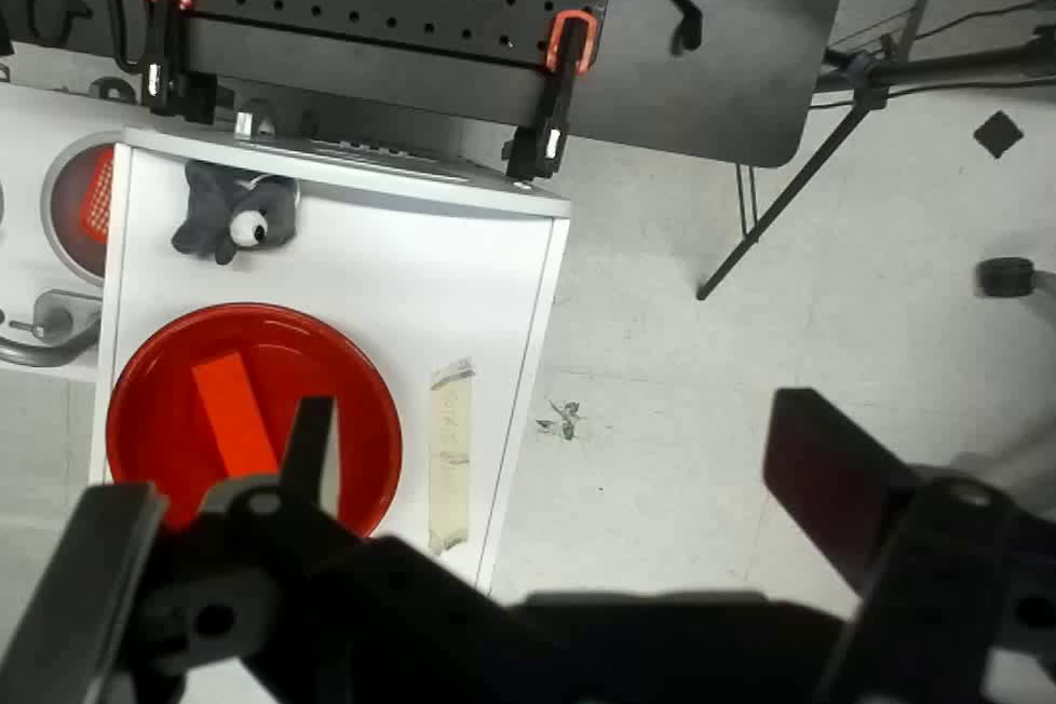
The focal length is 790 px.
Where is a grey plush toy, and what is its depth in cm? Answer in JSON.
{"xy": [231, 215], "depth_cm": 41.0}
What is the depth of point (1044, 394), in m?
1.350
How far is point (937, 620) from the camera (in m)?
0.086
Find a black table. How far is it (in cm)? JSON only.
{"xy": [371, 15], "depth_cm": 52.5}
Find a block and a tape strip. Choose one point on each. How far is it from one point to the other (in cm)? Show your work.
Block: at (233, 409), depth ≈ 44.4 cm
Tape strip: at (451, 458), depth ≈ 47.3 cm
Gap across the image ≈ 12.8 cm
Depth gap = 47.3 - 44.4 = 2.9 cm
Total distance = sqrt(gap across the image^2 + depth gap^2) = sqrt(12.8^2 + 2.9^2) = 13.1 cm
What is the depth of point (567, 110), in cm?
50.5
